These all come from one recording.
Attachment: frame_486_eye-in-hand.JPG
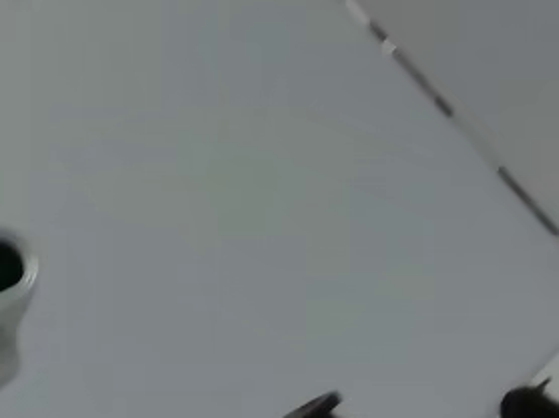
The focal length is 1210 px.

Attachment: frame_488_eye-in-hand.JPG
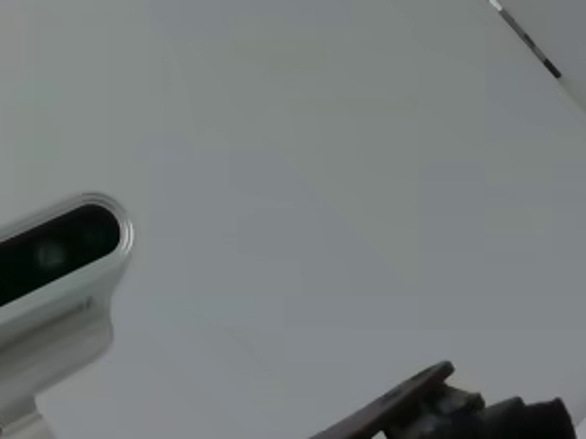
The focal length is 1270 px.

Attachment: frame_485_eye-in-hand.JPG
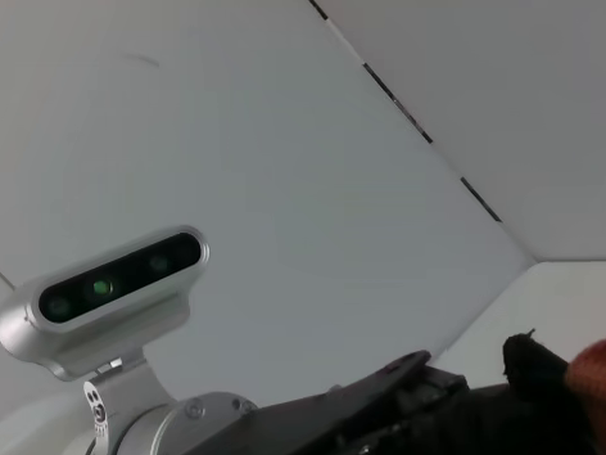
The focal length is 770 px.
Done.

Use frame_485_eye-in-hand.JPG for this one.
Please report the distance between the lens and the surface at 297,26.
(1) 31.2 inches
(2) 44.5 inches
(1) 31.2 inches
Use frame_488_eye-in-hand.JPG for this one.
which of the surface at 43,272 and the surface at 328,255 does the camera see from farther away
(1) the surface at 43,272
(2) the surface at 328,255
(2) the surface at 328,255
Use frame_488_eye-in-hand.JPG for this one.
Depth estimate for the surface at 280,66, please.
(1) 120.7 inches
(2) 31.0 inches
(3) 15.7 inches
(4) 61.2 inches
(2) 31.0 inches
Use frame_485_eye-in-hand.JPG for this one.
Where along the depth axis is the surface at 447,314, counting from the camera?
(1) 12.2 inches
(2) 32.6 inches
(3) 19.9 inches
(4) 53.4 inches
(2) 32.6 inches
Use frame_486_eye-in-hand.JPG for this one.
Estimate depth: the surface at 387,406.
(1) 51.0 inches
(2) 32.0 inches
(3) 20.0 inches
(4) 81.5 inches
(2) 32.0 inches
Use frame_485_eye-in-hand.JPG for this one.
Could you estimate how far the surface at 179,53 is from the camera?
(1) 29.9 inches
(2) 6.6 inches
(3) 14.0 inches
(1) 29.9 inches
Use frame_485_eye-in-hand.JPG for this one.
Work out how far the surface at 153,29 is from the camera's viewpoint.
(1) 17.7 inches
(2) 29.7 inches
(2) 29.7 inches
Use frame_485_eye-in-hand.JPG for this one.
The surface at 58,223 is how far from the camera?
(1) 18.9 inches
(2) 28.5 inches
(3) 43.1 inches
(2) 28.5 inches
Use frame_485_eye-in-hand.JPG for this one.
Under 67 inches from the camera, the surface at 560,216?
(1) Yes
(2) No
(1) Yes
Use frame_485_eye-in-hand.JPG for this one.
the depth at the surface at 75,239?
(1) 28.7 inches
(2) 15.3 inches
(1) 28.7 inches
